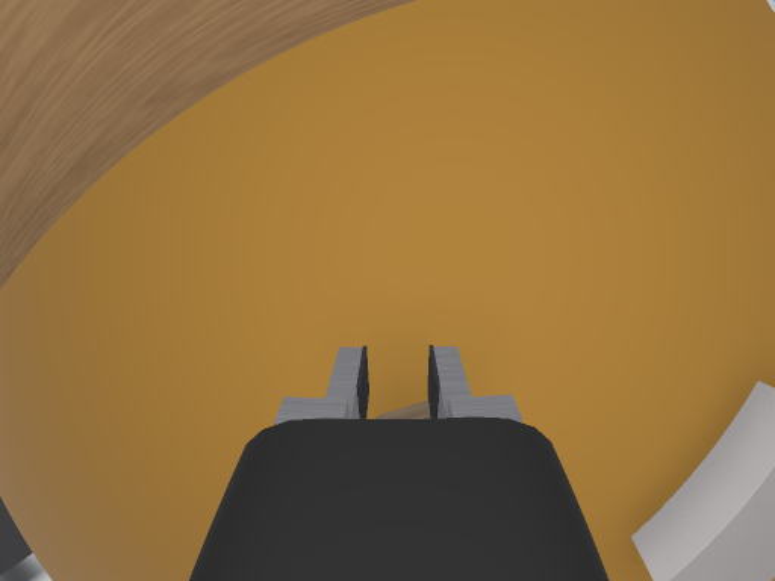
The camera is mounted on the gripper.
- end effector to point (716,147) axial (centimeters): 2.6
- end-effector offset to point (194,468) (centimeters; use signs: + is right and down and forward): (-13.9, 10.7, 1.8)
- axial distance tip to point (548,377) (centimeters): 0.8
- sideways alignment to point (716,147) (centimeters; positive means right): 17.3
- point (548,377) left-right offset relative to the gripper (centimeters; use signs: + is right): 7.2
